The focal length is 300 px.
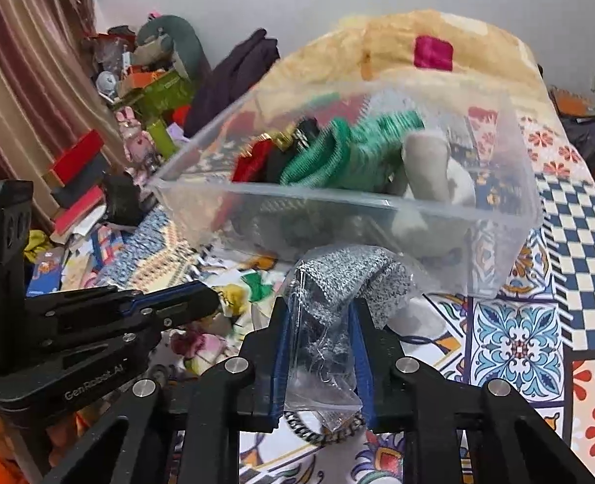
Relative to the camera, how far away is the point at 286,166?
18.9 centimetres

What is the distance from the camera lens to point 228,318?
196 mm

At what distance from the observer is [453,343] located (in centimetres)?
15.2

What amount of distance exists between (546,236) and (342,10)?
1.47 metres

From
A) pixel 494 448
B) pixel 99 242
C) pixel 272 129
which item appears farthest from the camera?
pixel 99 242

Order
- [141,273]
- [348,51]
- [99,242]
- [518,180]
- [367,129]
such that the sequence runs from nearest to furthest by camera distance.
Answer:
[518,180], [367,129], [141,273], [348,51], [99,242]

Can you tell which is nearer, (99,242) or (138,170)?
(99,242)

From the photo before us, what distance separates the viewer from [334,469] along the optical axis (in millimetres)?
125

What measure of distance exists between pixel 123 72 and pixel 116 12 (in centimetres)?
64.2

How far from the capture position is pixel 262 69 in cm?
79.9

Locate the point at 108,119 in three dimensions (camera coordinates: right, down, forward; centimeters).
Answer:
(-117.6, -73.6, 149.6)

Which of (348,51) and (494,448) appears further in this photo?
(348,51)

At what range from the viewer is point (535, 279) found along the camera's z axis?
0.521 feet

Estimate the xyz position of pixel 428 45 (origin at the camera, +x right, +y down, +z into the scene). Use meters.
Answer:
(0.272, -0.415, 0.500)

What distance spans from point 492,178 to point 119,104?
186.9cm

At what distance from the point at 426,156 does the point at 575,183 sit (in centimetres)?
21.7

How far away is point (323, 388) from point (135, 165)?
4.105 feet

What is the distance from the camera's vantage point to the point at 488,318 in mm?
154

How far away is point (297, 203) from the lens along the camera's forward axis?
6.50 inches

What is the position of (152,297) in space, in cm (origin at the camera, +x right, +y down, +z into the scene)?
(-8.9, 3.4, 16.9)

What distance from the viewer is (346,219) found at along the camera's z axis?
159 millimetres

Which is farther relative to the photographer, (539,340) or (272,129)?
(272,129)

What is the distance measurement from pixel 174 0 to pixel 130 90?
2.113 ft
